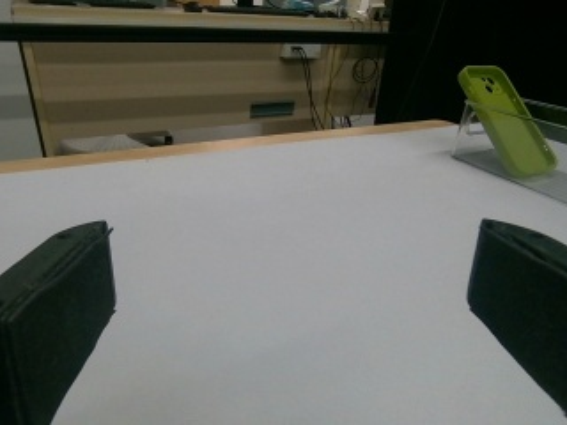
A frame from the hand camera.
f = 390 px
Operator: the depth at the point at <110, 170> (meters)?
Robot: About 0.392 m from the camera.
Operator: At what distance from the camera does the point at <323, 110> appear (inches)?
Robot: I'd estimate 70.5 in.
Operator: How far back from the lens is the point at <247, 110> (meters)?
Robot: It's roughly 1.602 m from the lens.
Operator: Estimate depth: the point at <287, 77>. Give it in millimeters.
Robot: Estimated at 1620 mm.
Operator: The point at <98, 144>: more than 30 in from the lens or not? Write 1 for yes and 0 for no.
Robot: 1
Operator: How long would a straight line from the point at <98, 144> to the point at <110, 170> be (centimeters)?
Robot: They're about 127.5 cm apart.
